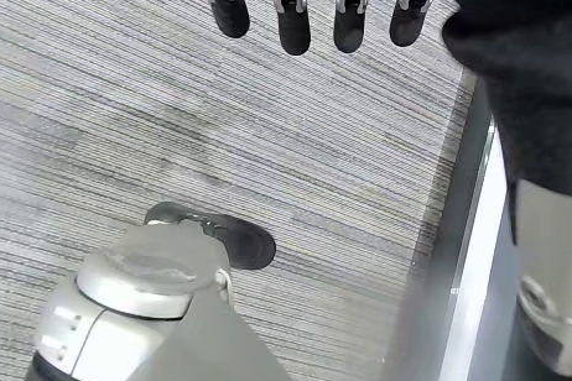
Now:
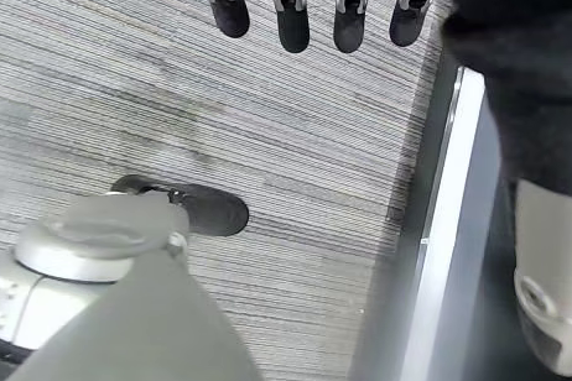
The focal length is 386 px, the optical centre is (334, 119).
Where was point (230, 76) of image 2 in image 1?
[267, 110]
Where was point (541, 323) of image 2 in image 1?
on the gripper
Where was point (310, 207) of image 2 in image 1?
[336, 245]
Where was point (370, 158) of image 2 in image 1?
[398, 199]
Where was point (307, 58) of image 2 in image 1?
[340, 96]
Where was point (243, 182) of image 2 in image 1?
[272, 215]
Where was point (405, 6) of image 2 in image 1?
on the gripper
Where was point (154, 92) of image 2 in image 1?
[195, 122]
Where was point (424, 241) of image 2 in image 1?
[454, 291]
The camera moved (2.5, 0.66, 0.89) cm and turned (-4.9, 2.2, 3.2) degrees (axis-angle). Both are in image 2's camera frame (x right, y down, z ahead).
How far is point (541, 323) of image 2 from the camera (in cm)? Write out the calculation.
Match in image 1: it moves with the camera, so can't triangulate
Depth by eye ≈ 7.8 cm
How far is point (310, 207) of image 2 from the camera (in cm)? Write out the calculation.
Match in image 1: (336, 245)
Lens distortion: small
Corrected for the turn = (336, 245) rotated by (4.9, -2.2, -3.2) degrees = (327, 210)
Shift in x = 327 - 310 = 17 px
Pixels from centre = 327 - 334 = -7 px
Depth = (focal length × move right - pixels from centre × move ahead) / shift = (386 × 2.5 - (-7) × 0.89) / 17 = (965 - (-6.23)) / 17 = 971.23 / 17 = 57.1 cm
